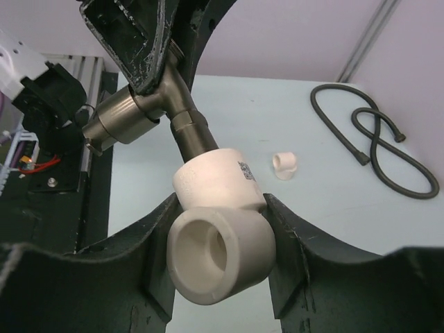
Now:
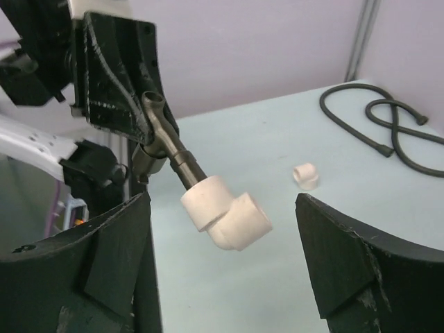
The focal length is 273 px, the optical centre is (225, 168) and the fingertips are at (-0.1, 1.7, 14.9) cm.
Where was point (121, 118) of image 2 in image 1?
[128, 38]
